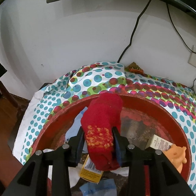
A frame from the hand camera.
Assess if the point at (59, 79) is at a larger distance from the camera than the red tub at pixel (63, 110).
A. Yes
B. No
A
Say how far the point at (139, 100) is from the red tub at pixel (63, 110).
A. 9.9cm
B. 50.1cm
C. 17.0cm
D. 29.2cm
C
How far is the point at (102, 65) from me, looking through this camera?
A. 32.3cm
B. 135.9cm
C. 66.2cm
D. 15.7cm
A
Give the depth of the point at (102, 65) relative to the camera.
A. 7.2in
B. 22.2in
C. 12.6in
C
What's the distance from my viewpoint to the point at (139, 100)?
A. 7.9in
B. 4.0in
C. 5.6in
A
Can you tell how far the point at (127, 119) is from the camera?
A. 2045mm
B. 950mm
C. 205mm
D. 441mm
C
